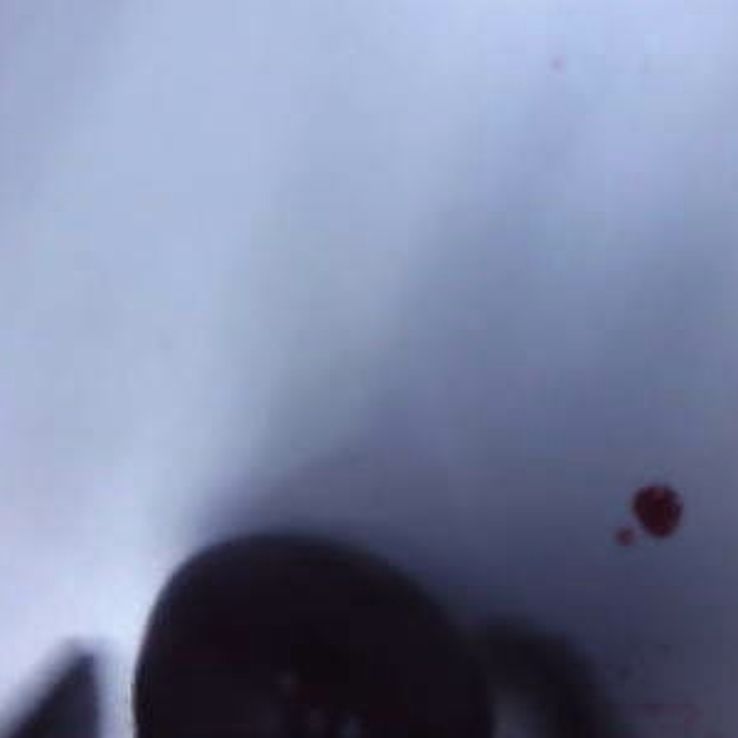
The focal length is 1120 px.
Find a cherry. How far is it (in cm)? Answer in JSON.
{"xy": [313, 672], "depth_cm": 9.0}
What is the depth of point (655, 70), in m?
0.10
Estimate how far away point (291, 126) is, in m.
0.11
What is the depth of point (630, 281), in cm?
10.5
